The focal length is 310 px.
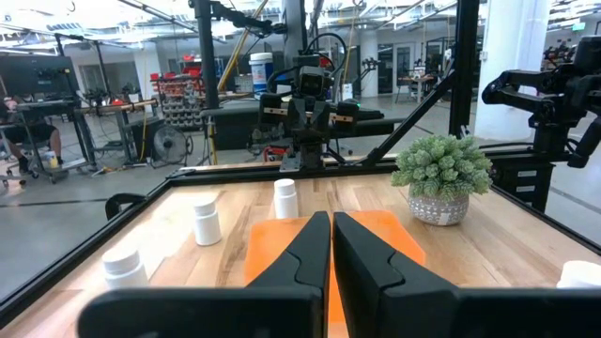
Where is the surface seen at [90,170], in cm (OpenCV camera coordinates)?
(-239.5, -1.6, 339.6)

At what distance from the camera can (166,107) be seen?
3.342m

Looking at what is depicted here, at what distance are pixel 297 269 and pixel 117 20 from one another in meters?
4.651

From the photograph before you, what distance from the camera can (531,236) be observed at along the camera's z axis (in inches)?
16.00

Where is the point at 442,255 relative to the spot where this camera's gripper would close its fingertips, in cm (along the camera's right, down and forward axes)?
(16.5, 8.6, 27.0)

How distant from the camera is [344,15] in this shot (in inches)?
139.12

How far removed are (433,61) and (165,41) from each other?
3.402m

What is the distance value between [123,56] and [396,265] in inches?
182.35

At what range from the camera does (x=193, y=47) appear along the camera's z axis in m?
3.960

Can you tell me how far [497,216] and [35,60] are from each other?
4217 millimetres

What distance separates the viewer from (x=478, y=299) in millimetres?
35

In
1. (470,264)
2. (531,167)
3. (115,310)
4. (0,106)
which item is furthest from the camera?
(0,106)

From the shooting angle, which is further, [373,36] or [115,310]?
[373,36]

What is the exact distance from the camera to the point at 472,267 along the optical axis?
35.6 cm

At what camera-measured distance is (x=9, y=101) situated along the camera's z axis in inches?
117.64

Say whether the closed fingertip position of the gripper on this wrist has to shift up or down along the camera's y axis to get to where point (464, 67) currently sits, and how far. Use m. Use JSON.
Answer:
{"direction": "up", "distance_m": 0.247}

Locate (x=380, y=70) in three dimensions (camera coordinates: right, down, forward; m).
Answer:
(0.972, -1.264, 3.794)

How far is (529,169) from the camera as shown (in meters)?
0.662

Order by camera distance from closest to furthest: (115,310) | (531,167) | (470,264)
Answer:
(115,310), (470,264), (531,167)

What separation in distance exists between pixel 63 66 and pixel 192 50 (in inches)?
56.26

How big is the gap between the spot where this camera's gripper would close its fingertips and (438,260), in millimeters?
319

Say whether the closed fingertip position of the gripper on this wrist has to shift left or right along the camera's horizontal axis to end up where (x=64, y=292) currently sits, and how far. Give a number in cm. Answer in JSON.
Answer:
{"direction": "left", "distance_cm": 29.9}

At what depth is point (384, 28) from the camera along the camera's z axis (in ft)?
11.877

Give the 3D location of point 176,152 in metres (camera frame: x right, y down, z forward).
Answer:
(-1.417, -0.215, 3.384)

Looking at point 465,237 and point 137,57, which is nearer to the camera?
point 465,237

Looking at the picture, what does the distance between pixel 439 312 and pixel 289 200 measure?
0.434 meters

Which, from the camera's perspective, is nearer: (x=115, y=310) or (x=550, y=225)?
(x=115, y=310)
